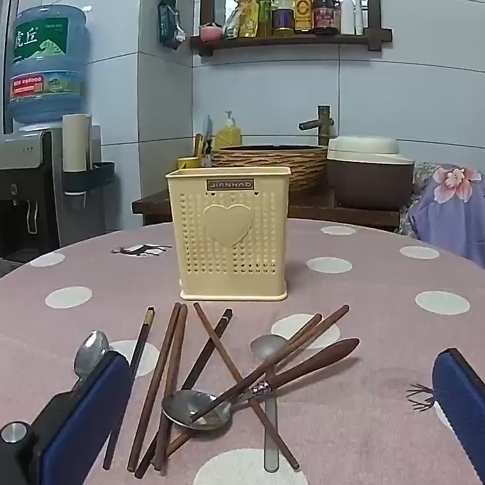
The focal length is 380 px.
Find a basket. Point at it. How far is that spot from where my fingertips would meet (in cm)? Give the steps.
Where the fingertips would meet: pixel (284, 349), depth ≈ 12.9 cm
Basket: pixel (226, 214), depth ≈ 42.2 cm
Forward = object depth − fingertip depth = 42.2 − 12.9 = 29.3 cm
Right of the fingertips ≈ -6.2 cm
Down from the fingertips ≈ -7.2 cm
Distance = √(forward² + right² + down²) = √(29.3² + (-6.2)² + (-7.2)²) = 30.8 cm
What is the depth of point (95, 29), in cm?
101.7
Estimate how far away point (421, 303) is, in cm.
44.0
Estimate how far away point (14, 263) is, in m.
1.013
